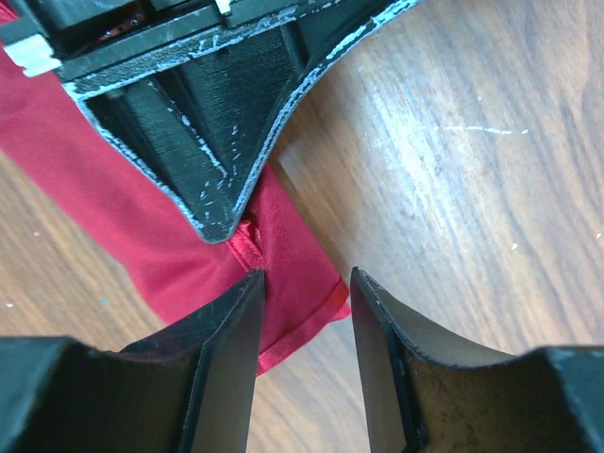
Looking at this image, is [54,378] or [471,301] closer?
[54,378]

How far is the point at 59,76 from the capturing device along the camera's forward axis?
3.75 inches

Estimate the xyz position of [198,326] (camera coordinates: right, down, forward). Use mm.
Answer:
(-27, 22, 89)

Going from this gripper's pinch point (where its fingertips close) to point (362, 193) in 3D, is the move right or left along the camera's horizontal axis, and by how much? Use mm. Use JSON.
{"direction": "right", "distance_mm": 26}

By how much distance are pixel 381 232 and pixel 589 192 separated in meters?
0.09

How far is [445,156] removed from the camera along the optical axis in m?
0.16

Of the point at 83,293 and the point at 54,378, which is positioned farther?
the point at 83,293

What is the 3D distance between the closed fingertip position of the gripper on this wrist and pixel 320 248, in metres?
0.02

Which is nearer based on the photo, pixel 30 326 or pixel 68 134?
pixel 68 134

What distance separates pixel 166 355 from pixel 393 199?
0.13m

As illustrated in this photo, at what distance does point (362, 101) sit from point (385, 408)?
0.391 feet

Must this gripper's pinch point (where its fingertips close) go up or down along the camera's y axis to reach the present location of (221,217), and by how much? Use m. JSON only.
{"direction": "up", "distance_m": 0.024}

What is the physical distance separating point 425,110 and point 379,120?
0.063 ft

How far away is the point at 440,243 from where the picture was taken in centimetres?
17.5

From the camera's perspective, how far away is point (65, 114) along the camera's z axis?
152mm

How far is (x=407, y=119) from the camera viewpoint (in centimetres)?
15.7

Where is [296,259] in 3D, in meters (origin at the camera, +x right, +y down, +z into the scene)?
(-0.005, 0.011, 0.159)

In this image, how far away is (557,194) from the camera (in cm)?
16.5

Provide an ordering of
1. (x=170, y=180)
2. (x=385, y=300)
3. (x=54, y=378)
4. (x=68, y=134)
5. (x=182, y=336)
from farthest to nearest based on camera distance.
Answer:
(x=68, y=134) > (x=170, y=180) > (x=385, y=300) > (x=182, y=336) > (x=54, y=378)

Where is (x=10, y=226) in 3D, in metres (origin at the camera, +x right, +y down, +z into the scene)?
(-0.149, -0.003, 0.183)

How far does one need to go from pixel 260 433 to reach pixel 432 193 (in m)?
0.17

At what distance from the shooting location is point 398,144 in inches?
6.33

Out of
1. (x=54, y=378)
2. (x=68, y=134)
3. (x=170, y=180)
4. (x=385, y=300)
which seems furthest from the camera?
(x=68, y=134)

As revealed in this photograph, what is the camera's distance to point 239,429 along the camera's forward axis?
10.0 cm

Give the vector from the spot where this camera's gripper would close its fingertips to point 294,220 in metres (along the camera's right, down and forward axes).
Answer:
(-0.005, -0.023, 0.010)

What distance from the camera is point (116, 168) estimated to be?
0.527 feet

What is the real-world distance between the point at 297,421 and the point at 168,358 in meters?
0.18
